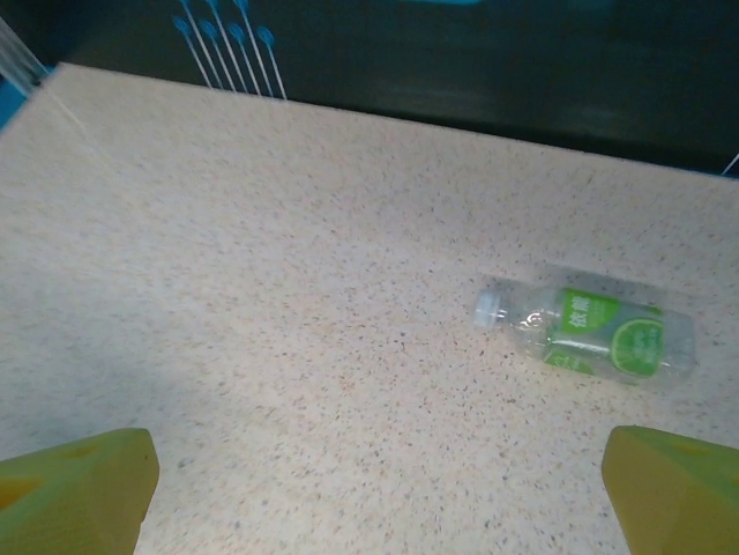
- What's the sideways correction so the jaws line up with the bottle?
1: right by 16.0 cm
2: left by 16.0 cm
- 1
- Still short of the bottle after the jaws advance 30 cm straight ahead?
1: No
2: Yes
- 1
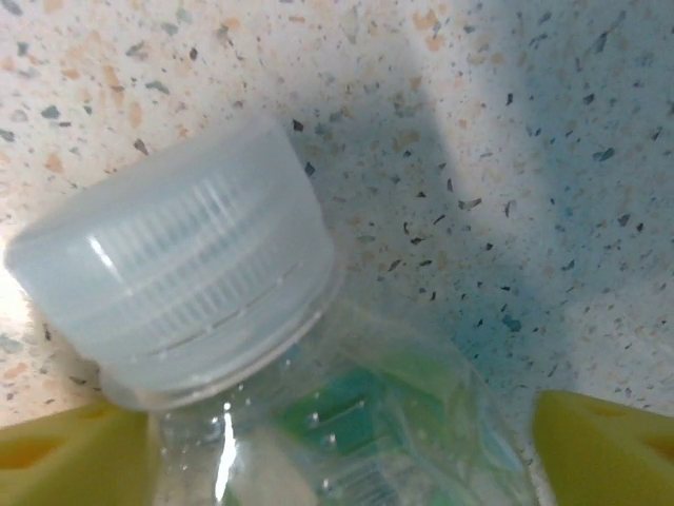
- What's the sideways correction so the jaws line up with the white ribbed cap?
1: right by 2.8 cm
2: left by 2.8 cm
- 2
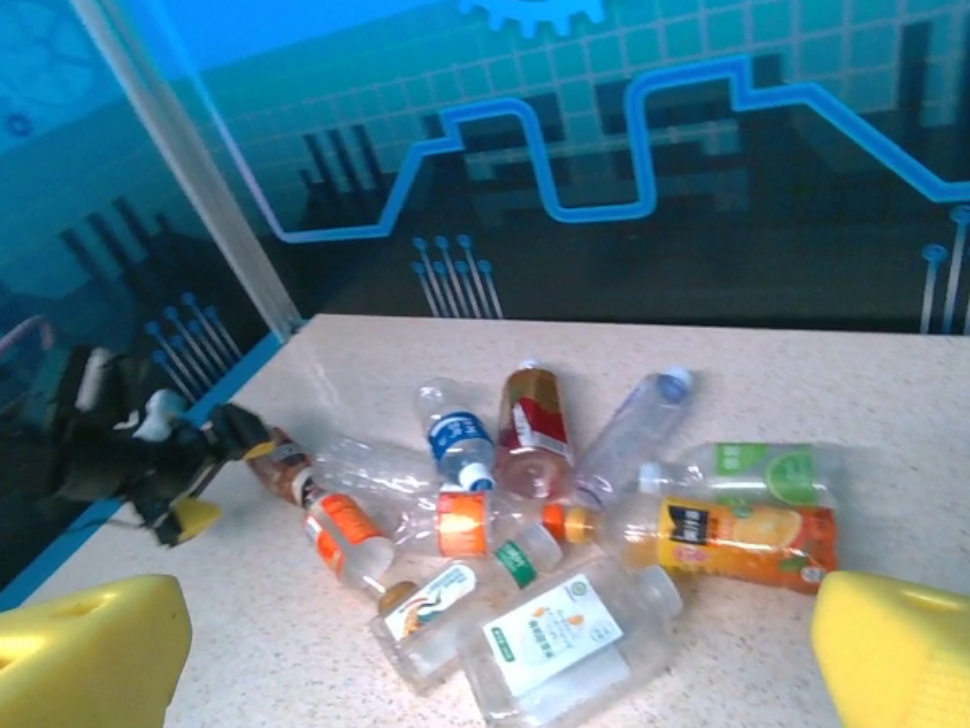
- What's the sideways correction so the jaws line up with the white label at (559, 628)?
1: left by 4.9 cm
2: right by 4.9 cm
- 2
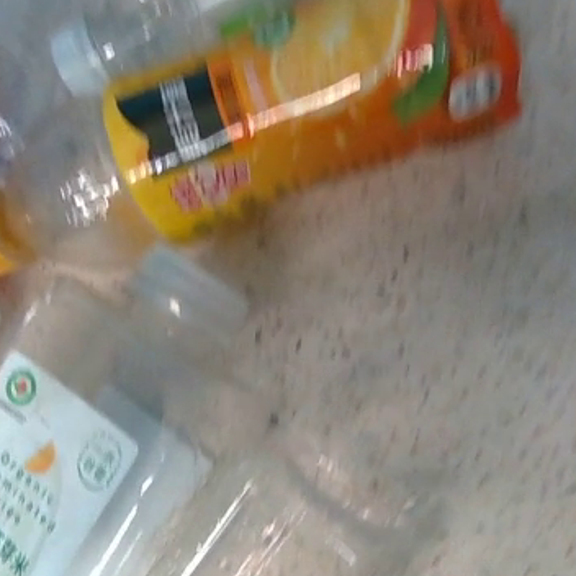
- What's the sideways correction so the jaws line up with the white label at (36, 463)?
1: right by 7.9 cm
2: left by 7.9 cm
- 2
